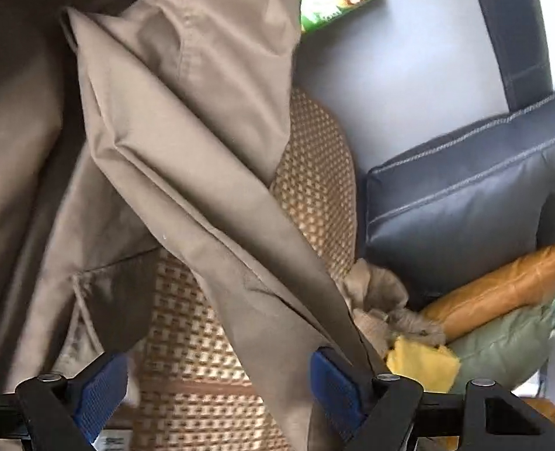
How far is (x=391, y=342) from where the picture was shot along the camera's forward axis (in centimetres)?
62.8

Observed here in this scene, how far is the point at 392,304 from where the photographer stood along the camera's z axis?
0.73 metres

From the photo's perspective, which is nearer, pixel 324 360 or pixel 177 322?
pixel 324 360

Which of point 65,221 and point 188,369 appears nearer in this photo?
point 65,221

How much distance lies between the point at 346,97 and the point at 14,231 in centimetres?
62.4

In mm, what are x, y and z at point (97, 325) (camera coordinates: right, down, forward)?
(-107, 60, 240)

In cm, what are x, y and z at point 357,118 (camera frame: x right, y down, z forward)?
(14.9, -19.6, 77.3)

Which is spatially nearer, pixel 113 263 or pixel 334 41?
pixel 113 263

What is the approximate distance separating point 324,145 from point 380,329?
29.6cm

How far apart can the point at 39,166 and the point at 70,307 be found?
85 millimetres

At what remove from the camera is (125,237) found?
0.874 ft

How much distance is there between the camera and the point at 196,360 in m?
0.40

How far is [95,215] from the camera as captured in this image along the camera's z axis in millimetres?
244

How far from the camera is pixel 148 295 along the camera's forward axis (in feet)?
1.02

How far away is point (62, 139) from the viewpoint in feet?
0.78

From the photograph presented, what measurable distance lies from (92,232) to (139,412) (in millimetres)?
179

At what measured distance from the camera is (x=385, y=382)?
0.309ft
